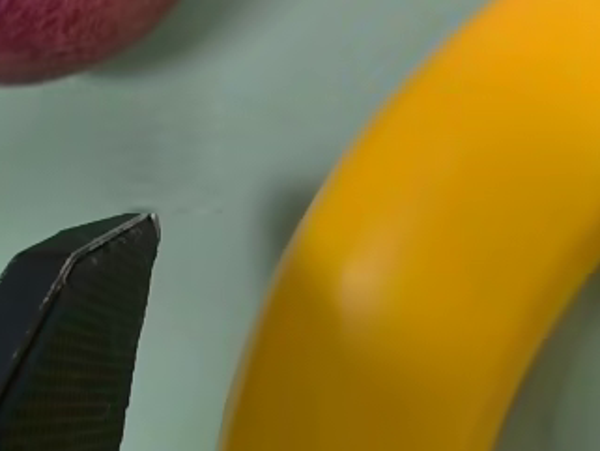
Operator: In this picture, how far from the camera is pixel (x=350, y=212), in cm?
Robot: 9.0cm.
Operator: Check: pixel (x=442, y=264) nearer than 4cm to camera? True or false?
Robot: False.
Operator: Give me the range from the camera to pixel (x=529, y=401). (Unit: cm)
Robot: 10.2cm.
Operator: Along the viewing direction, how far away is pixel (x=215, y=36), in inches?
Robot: 5.3in.
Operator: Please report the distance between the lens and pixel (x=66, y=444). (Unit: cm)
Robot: 7.2cm.
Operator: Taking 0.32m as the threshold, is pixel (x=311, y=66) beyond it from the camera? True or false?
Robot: False.
